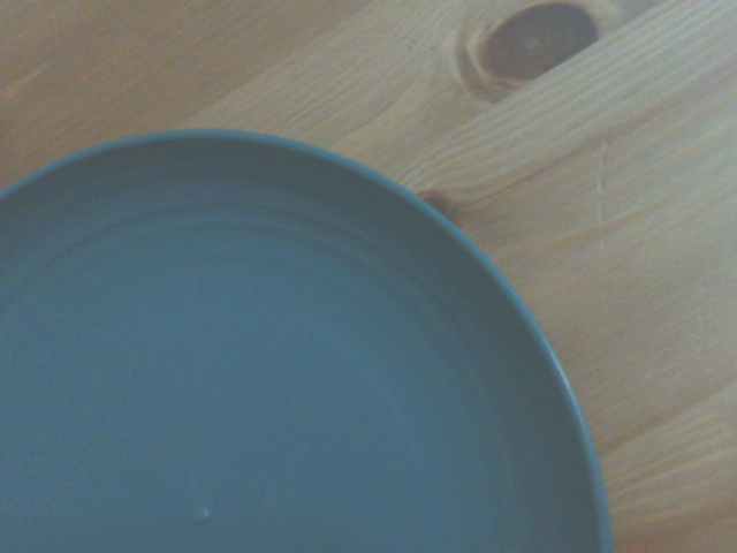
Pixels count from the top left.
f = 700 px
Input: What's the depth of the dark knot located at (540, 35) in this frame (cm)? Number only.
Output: 18.8
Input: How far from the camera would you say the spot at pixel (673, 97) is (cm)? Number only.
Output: 17.7
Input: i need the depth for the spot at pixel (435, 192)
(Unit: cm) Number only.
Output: 18.6
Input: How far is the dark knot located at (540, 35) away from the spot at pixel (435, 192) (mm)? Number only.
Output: 51
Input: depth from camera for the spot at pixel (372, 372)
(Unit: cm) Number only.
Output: 18.4
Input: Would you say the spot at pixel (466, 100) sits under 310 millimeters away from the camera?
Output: Yes
